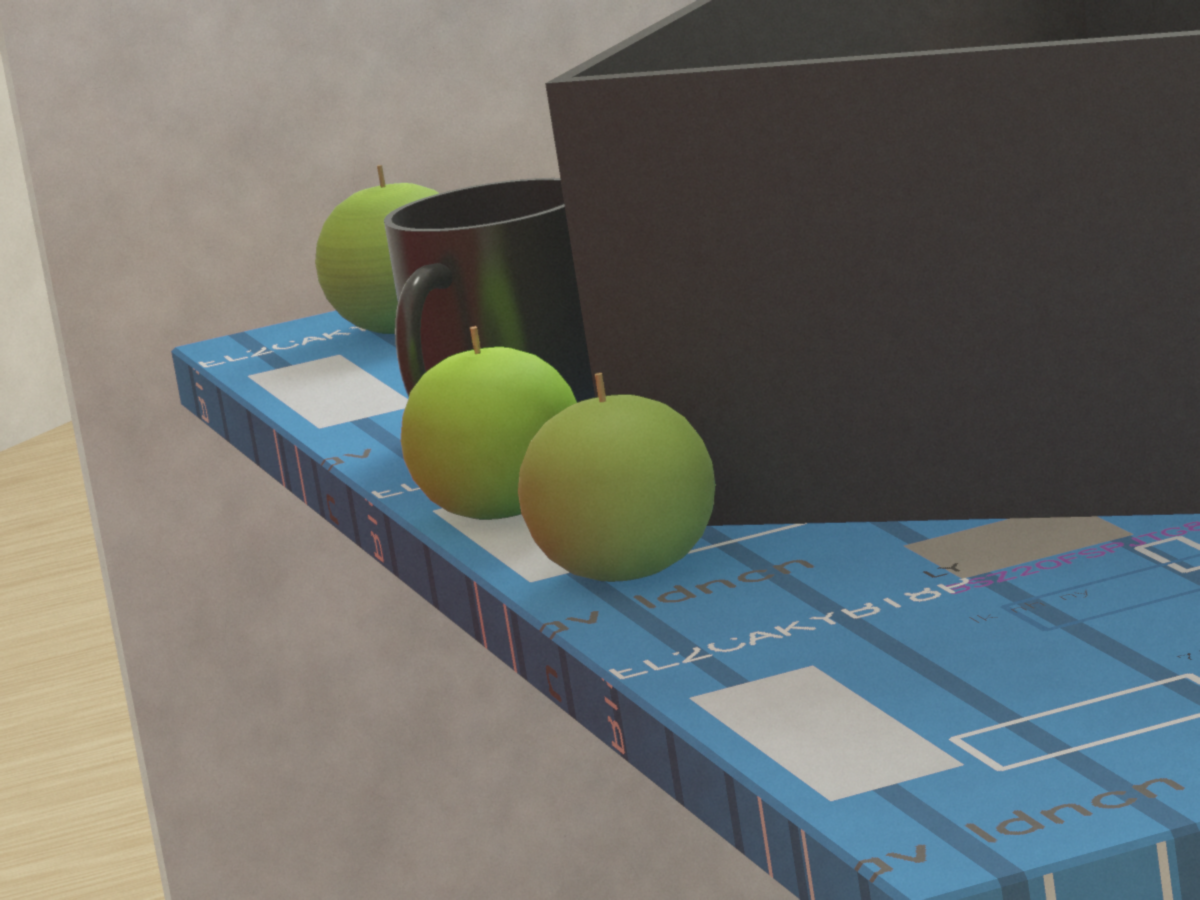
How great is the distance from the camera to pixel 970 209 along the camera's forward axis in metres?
1.478

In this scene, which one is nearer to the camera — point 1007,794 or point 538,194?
point 1007,794

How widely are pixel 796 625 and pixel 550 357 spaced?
28.7 centimetres

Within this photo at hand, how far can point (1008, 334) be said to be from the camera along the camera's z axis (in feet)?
4.876

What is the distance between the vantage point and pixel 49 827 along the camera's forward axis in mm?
3739

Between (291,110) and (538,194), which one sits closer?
(538,194)

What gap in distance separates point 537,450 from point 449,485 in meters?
0.101

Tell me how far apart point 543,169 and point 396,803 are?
0.356 metres

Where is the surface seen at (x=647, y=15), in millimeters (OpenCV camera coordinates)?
(26, -233, 2267)

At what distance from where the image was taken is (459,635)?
2.303 m

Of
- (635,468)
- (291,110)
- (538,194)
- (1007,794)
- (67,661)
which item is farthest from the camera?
(67,661)

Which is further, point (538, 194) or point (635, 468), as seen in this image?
point (538, 194)

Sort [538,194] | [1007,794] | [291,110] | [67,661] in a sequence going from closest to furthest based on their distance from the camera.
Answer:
[1007,794] → [538,194] → [291,110] → [67,661]

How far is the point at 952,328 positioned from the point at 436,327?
269 millimetres

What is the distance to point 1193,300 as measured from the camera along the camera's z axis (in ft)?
4.772

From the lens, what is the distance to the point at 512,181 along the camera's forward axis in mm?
1742

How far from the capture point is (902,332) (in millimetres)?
1502

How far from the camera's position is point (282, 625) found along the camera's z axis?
2268 millimetres

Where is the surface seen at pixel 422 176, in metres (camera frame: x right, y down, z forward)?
(-0.094, -0.145, 2.244)

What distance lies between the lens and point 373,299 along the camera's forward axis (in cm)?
190.4

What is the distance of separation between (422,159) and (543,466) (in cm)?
77.8

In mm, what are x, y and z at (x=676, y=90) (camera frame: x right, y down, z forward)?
(27, -129, 1509)

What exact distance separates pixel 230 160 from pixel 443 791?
372 mm
